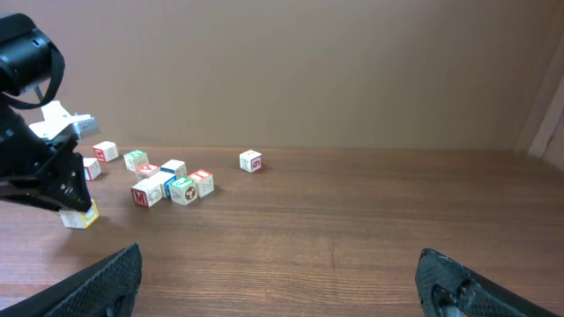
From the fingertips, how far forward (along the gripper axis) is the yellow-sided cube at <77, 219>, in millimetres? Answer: Approx. 236 millimetres
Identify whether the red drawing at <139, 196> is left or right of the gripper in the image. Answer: Left
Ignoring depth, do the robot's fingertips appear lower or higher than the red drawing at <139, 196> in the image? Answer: Lower
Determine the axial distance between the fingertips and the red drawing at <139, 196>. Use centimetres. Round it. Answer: Approx. 29 centimetres
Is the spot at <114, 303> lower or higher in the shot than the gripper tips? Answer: Lower
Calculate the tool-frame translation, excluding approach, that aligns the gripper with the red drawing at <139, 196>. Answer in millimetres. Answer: 212 millimetres to the left, 160 millimetres down
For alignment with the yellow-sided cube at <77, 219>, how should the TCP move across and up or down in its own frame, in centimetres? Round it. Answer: 27 centimetres to the left, 16 centimetres down
